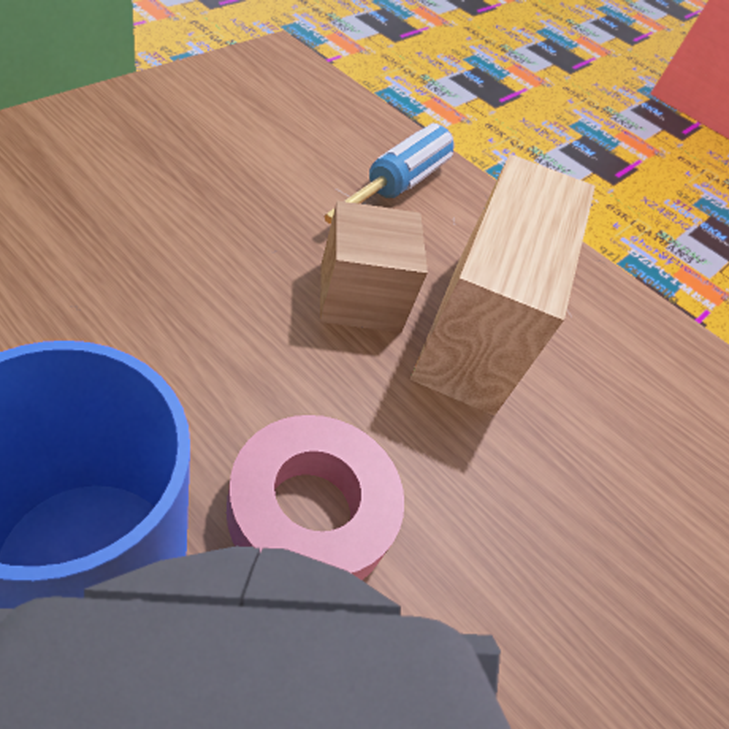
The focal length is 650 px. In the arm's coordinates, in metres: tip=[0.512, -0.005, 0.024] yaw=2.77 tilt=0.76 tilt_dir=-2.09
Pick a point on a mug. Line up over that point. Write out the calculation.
Mug: at (18, 496)
Where the gripper would land, going straight down: (239, 639)
Offset right in the picture ≈ -0.079 m
Offset up in the picture ≈ 0.035 m
Picture right, in the arm's axes = (cos(yaw), sin(yaw)) = (cos(2.77), sin(2.77)) = (-0.932, 0.363)
Picture up, in the arm's axes = (-sin(yaw), cos(yaw)) = (-0.363, -0.932)
Move = offset right * picture right + offset up * picture up = -0.079 * (-0.932, 0.363) + 0.035 * (-0.363, -0.932) = (0.061, -0.061) m
Target = tip + move = (0.512, -0.005) + (0.061, -0.061) = (0.573, -0.066) m
Length of the move = sqrt(0.061^2 + (-0.061)^2) = 0.086 m
Lined up already (within 0.02 m)? 0.086 >= 0.02, so no
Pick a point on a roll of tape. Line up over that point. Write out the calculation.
Roll of tape: at (328, 461)
Where the gripper would land, going straight down: (239, 639)
Offset right in the picture ≈ 0.028 m
Offset up in the picture ≈ 0.064 m
Picture right, in the arm's axes = (cos(yaw), sin(yaw)) = (cos(2.77), sin(2.77)) = (-0.932, 0.363)
Picture up, in the arm's axes = (-sin(yaw), cos(yaw)) = (-0.363, -0.932)
Move = offset right * picture right + offset up * picture up = 0.028 * (-0.932, 0.363) + 0.064 * (-0.363, -0.932) = (-0.049, -0.049) m
Target = tip + move = (0.512, -0.005) + (-0.049, -0.049) = (0.463, -0.054) m
Length of the move = sqrt((-0.049)^2 + (-0.049)^2) = 0.069 m
Lined up already (within 0.02 m)? 0.069 >= 0.02, so no
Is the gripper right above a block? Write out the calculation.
Block: at (507, 286)
Where the gripper would land, going straight down: (239, 639)
Offset right in the picture ≈ 0.086 m
Offset up in the picture ≈ 0.119 m
Picture right, in the arm's axes = (cos(yaw), sin(yaw)) = (cos(2.77), sin(2.77)) = (-0.932, 0.363)
Picture up, in the arm's axes = (-sin(yaw), cos(yaw)) = (-0.363, -0.932)
Move = offset right * picture right + offset up * picture up = 0.086 * (-0.932, 0.363) + 0.119 * (-0.363, -0.932) = (-0.123, -0.080) m
Target = tip + move = (0.512, -0.005) + (-0.123, -0.080) = (0.389, -0.085) m
Length of the move = sqrt((-0.123)^2 + (-0.080)^2) = 0.147 m
Lined up (within 0.02 m)? 0.147 >= 0.02, so no
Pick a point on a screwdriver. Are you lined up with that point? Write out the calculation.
Screwdriver: at (406, 165)
Where the gripper would land, going straight down: (239, 639)
Offset right in the picture ≈ 0.066 m
Offset up in the picture ≈ 0.251 m
Picture right, in the arm's axes = (cos(yaw), sin(yaw)) = (cos(2.77), sin(2.77)) = (-0.932, 0.363)
Picture up, in the arm's axes = (-sin(yaw), cos(yaw)) = (-0.363, -0.932)
Move = offset right * picture right + offset up * picture up = 0.066 * (-0.932, 0.363) + 0.251 * (-0.363, -0.932) = (-0.153, -0.210) m
Target = tip + move = (0.512, -0.005) + (-0.153, -0.210) = (0.359, -0.215) m
Length of the move = sqrt((-0.153)^2 + (-0.210)^2) = 0.260 m
Lined up (within 0.02 m)? 0.260 >= 0.02, so no
